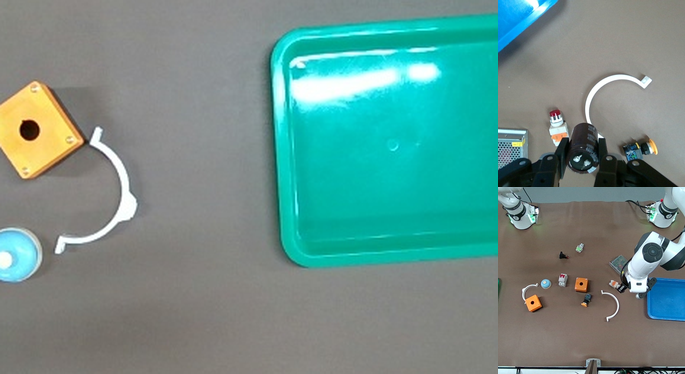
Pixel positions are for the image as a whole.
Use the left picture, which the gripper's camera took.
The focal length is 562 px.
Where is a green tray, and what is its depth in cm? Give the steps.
Position in the image: (424, 138)
Opposite edges: (420, 20), (436, 259)
Span in pixels = sqrt((436 - 420)^2 + (259 - 20)^2) = 240 px
Actual span: about 26.3 cm
Depth = focal length * actual span / span in pixels = 562 * 26.3 / 240 = 61.6 cm
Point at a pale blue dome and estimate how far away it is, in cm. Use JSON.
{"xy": [9, 255], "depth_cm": 62.1}
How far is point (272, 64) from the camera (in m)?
0.61
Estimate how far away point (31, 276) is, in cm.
66.4
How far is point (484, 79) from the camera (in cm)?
63.3
